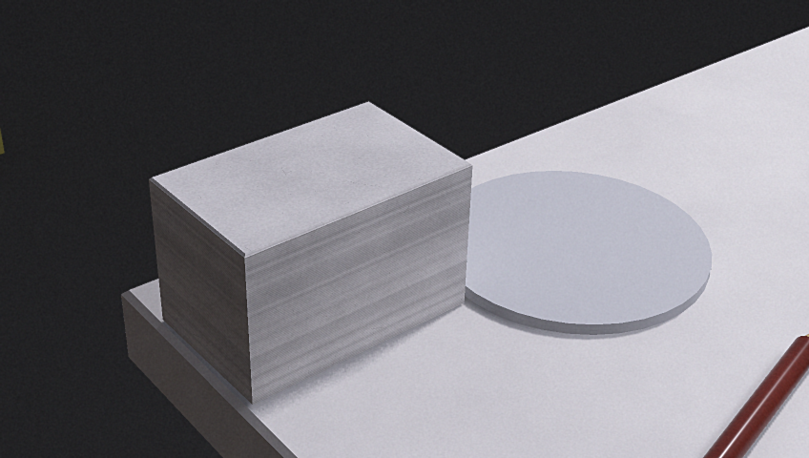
how far away is the block at (310, 245) from the camera in this shot
Reply in plain English. Looks like 351 millimetres.
What depth would a depth sensor at the camera report for the coaster at (582, 253)? Reply in plain English. 428 millimetres, roughly.
Judge whether the point at (541, 387) lies more than 900 millimetres away from the camera. no
depth from camera for the point at (176, 156)
Reply in plain English. Somewhere near 2152 millimetres.
Say how far the block at (310, 245) is from the coaster at (582, 253). Reply in plain English. Approximately 115 millimetres.
How long would a straight line from the point at (487, 62) to the point at (176, 156) be? Reply in plain English. ~671 millimetres
how about the point at (228, 132), is it farther than 3000 millimetres from the camera no
Judging by depth only, is the point at (487, 62) nearer to the viewer than the point at (64, 288)? no
